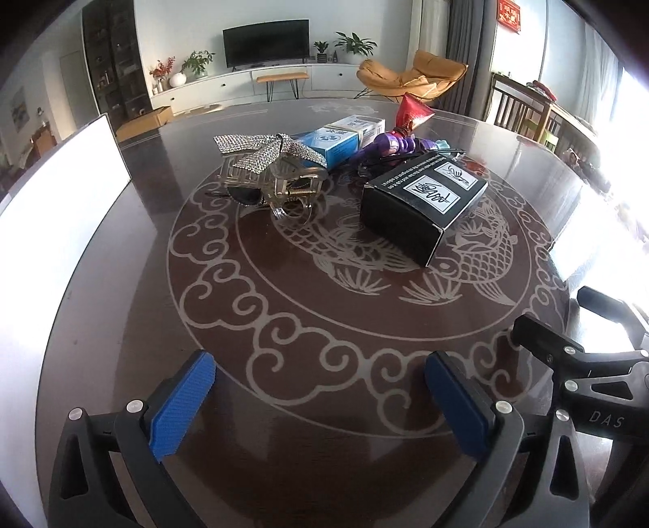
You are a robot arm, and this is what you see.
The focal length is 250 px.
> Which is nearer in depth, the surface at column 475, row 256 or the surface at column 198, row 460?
surface at column 198, row 460
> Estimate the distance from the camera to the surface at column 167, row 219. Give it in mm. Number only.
181
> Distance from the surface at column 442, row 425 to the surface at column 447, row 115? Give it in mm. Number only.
542
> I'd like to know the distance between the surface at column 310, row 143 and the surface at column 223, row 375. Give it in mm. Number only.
183
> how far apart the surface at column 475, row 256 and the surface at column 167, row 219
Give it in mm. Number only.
246
